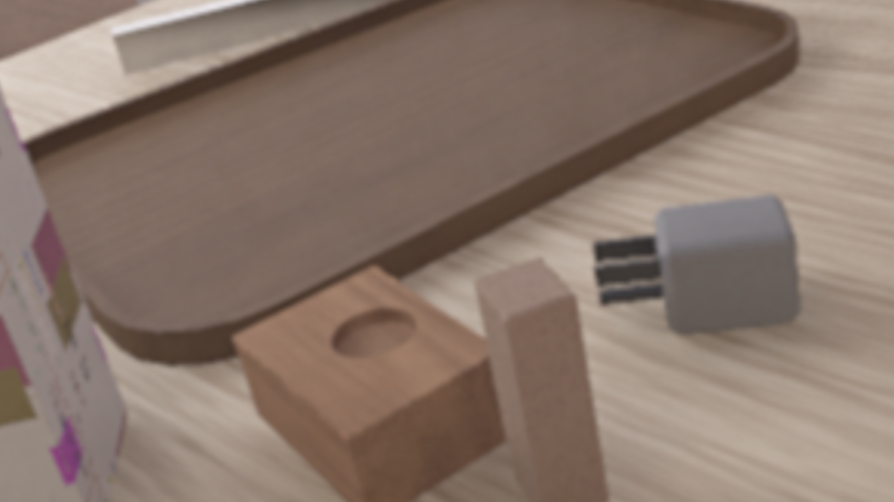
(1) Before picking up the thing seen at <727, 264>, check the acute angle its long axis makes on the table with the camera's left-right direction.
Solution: about 5°
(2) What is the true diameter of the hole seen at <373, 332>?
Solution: about 2 centimetres
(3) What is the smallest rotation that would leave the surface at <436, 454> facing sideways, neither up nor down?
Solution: about 0°
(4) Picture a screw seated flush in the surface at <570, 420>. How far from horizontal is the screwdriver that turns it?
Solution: about 0°
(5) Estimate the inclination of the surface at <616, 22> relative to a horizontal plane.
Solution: about 0°
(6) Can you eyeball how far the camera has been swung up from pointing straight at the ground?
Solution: about 61°
